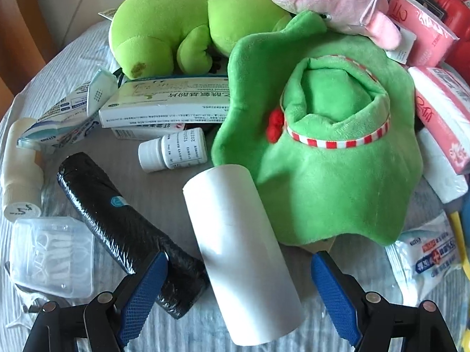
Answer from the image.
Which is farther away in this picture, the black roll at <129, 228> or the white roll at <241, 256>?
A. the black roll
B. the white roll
A
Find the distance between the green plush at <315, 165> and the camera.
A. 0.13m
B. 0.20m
A
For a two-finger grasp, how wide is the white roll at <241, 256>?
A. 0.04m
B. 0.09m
A
